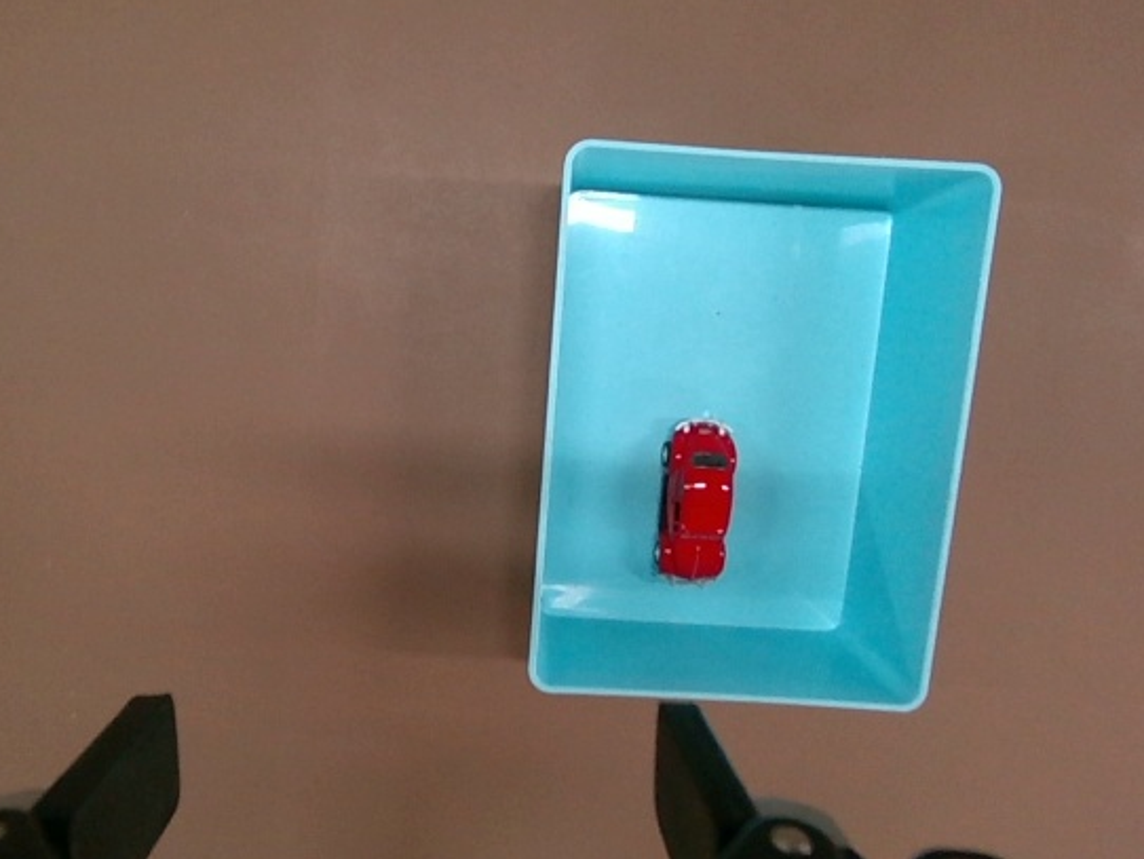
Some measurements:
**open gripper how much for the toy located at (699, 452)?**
44 millimeters

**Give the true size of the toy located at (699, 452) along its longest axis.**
106 millimeters

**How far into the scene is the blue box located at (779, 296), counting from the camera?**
551 millimeters

